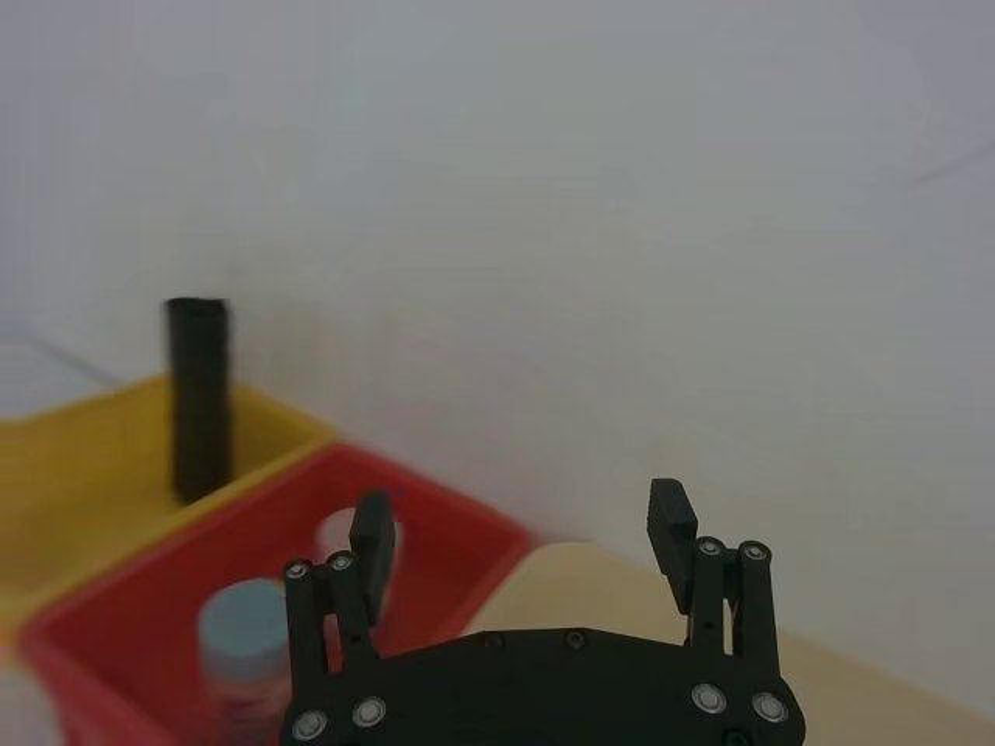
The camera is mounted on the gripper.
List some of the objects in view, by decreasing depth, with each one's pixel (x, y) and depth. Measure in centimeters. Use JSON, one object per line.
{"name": "yellow plastic bin", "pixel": [84, 485], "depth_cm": 47.4}
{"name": "black cylinder", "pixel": [198, 330], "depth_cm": 41.6}
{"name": "white bottle", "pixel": [331, 533], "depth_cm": 36.9}
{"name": "red plastic bin", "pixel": [118, 656], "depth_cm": 34.2}
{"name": "clear bottle with blue cap", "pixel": [241, 628], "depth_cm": 29.4}

